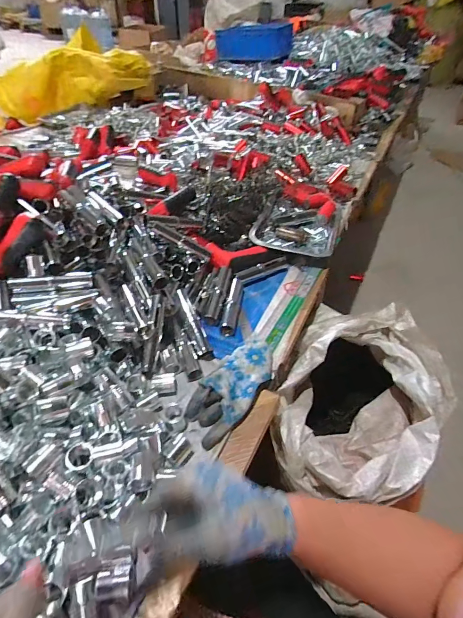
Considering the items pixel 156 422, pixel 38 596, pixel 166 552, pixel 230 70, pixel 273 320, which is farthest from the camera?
pixel 230 70

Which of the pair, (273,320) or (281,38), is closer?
(273,320)

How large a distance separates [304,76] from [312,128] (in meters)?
0.63

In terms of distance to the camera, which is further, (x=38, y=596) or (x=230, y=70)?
(x=230, y=70)

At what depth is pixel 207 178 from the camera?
2.944 feet

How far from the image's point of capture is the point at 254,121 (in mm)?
1121

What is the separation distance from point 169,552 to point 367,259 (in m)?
1.68

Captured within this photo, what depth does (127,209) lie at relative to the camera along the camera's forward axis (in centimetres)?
72.8

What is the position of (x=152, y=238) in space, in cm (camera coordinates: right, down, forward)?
(-15.4, -13.6, 67.7)

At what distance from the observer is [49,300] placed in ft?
1.88

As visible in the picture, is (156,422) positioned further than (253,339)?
No

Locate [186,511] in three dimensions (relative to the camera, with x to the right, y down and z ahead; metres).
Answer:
(-0.039, 0.179, 0.307)

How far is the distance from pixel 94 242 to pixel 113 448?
380 millimetres

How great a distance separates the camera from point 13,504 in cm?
37.7

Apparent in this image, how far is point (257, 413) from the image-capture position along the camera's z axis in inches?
20.46

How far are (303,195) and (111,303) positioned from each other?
1.823 feet

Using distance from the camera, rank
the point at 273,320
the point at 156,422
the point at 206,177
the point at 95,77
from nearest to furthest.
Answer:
the point at 156,422, the point at 273,320, the point at 206,177, the point at 95,77

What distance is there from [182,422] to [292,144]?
2.993 ft

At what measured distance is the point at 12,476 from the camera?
38.7 cm

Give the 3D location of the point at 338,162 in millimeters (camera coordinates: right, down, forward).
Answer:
(339, -464, 1099)

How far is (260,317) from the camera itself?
25.40 inches

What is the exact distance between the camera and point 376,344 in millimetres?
663

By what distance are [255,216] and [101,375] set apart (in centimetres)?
50.0
